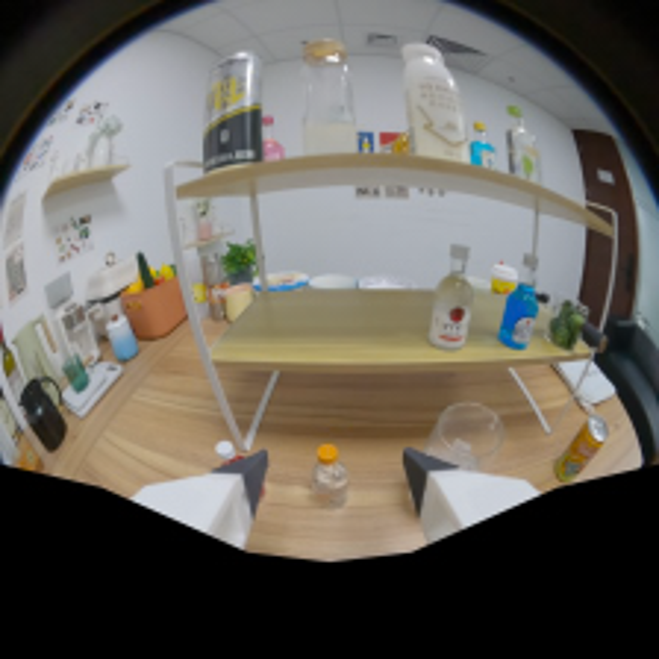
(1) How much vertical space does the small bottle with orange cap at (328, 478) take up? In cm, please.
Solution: Approx. 10 centimetres
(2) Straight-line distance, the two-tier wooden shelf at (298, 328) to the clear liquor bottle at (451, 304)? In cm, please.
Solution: Approx. 17 centimetres
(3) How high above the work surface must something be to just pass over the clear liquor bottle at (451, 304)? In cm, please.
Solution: Approx. 25 centimetres
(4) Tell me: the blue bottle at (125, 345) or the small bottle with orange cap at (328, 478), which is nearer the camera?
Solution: The small bottle with orange cap
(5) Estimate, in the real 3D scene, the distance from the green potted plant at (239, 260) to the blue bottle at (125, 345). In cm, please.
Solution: Approx. 93 centimetres
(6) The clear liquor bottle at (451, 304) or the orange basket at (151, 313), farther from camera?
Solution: The orange basket
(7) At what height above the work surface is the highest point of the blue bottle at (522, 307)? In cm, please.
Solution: Approx. 25 centimetres
